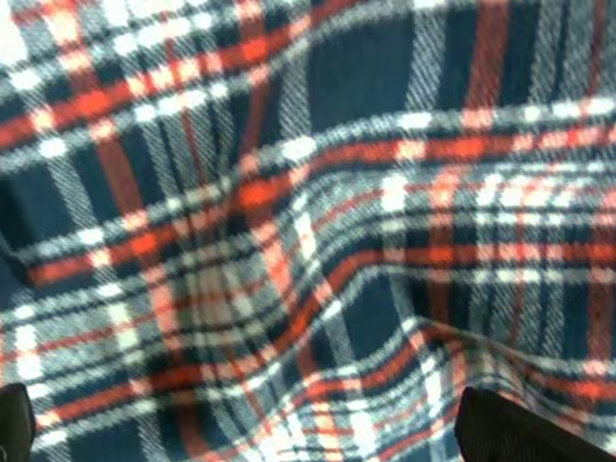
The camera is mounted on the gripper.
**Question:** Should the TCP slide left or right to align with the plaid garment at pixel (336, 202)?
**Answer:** right

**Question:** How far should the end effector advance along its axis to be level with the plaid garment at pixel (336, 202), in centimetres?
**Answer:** 4.3

